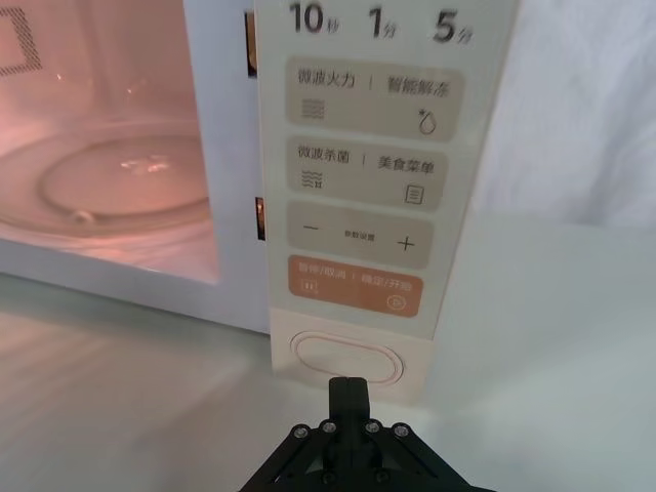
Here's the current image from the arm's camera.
<question>I wonder if pixel (592, 156) is further away from the camera than the button at pixel (345, 357). Write 1 for yes and 0 for no.</question>
<answer>1</answer>
<question>How far would I have to move to get from the button at pixel (345, 357) to pixel (316, 382) in a straight line? Use centimetres.</question>
<answer>approx. 3.0 cm</answer>
<question>What depth does the camera see pixel (581, 69) at? Use centimetres.</question>
<answer>approx. 40.7 cm</answer>
<question>From the camera's point of view, which is nearer: pixel (301, 203) or pixel (632, 355)?</question>
<answer>pixel (301, 203)</answer>
<question>Length of the straight line joining pixel (301, 203) and pixel (632, 355)? Use centimetres.</question>
<answer>approx. 25.9 cm</answer>
<question>Report the depth value at pixel (453, 120). Use centimetres.</question>
<answer>approx. 13.0 cm</answer>
